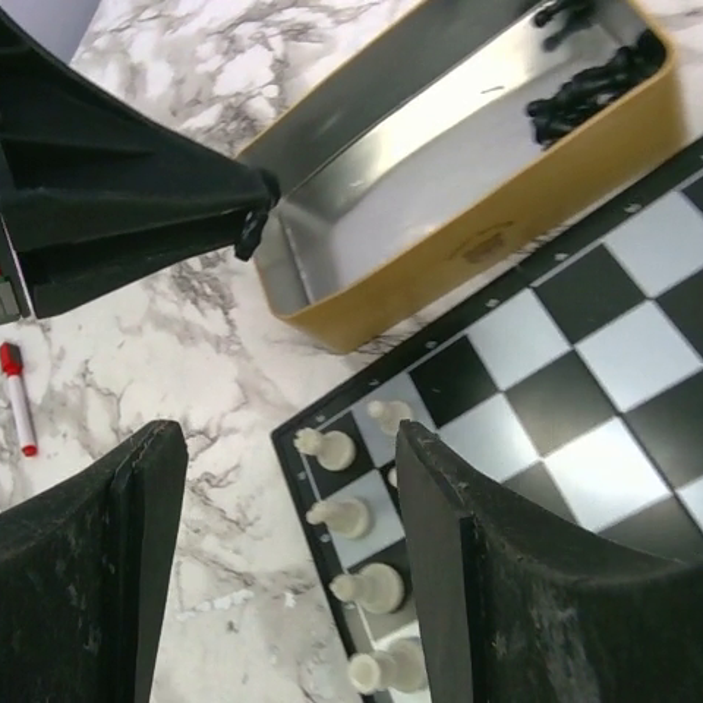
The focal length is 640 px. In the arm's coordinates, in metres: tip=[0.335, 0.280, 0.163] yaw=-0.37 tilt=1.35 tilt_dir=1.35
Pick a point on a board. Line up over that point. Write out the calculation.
Board: at (683, 391)
Going straight down, the gripper lands at: (481, 520)
Gap right in the image ≈ 0.078 m
Gap up in the image ≈ 0.036 m
Image right, in the arm's axes = (cos(yaw), sin(yaw)) = (cos(-0.37), sin(-0.37)) = (0.932, -0.362)
Image up, in the arm's axes = (-sin(yaw), cos(yaw)) = (0.362, 0.932)
Move = gap right × image right + gap up × image up = 0.078 × (0.932, -0.362) + 0.036 × (0.362, 0.932) = (0.086, 0.005) m
Target = tip + move = (0.335, 0.280) + (0.086, 0.005) = (0.421, 0.285) m
Length of the move = √(0.086² + 0.005²) = 0.086 m
Lined up before the move (within 0.02 m)? 0.086 ≥ 0.02, so no
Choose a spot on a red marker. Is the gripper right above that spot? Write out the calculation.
Red marker: at (10, 355)
Going straight down, the gripper lands at: (481, 520)
Gap right in the image ≈ -0.360 m
Gap up in the image ≈ 0.165 m
Image right, in the arm's axes = (cos(yaw), sin(yaw)) = (cos(-0.37), sin(-0.37)) = (0.932, -0.362)
Image up, in the arm's axes = (-sin(yaw), cos(yaw)) = (0.362, 0.932)
Move = gap right × image right + gap up × image up = -0.360 × (0.932, -0.362) + 0.165 × (0.362, 0.932) = (-0.276, 0.284) m
Target = tip + move = (0.335, 0.280) + (-0.276, 0.284) = (0.059, 0.564) m
Length of the move = √((-0.276)² + 0.284²) = 0.396 m
Lined up (within 0.02 m)? 0.396 ≥ 0.02, so no
